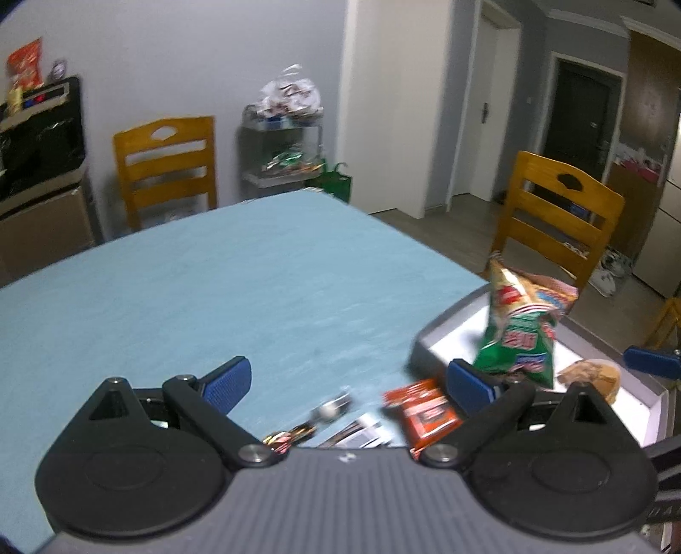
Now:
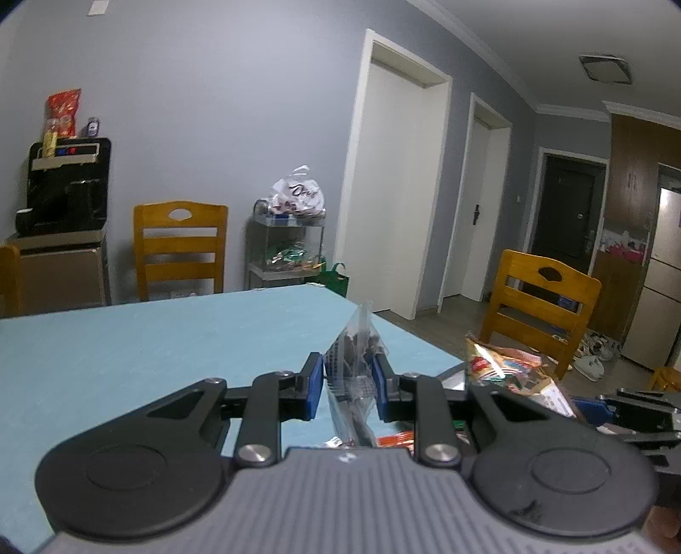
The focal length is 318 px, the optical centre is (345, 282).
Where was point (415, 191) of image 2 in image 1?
[419, 87]
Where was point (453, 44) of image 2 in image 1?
out of view
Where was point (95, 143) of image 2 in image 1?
[63, 84]
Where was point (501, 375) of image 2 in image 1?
[534, 312]
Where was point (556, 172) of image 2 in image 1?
[569, 78]
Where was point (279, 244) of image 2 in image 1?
[275, 148]
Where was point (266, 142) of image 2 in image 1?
[251, 45]
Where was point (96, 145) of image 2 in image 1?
[64, 86]
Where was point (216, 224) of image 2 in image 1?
[203, 136]
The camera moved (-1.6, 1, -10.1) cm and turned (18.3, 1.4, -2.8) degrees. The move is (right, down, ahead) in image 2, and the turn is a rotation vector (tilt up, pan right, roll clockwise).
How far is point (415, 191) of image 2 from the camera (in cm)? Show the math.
Match in image 1: (419, 87)
Lens distortion: too large to triangulate
Depth: about 264.1 cm
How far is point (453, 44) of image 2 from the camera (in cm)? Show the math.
Match in image 1: out of view, so can't triangulate
Depth: about 222.0 cm
